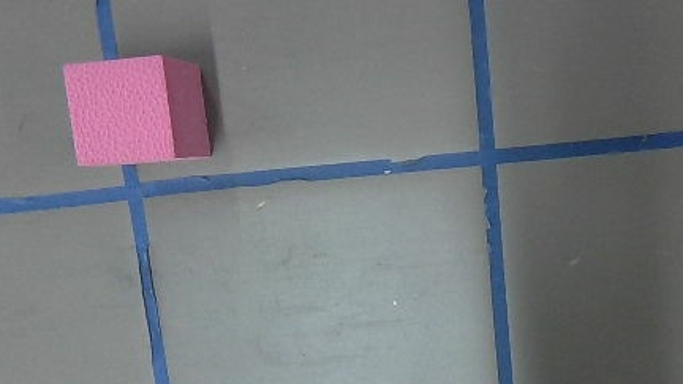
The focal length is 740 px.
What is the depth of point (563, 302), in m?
0.495
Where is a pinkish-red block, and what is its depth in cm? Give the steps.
Pixel: (138, 111)
Endpoints: (69, 117), (203, 104)
Span in the image = √((203 - 69)² + (117 - 104)²) = 135 px
Physical span ≈ 7.8 cm
Depth = focal length · physical span / span in the image = 740 · 7.8 / 135 = 42.8 cm
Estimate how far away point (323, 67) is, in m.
0.478
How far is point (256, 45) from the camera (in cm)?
47.8
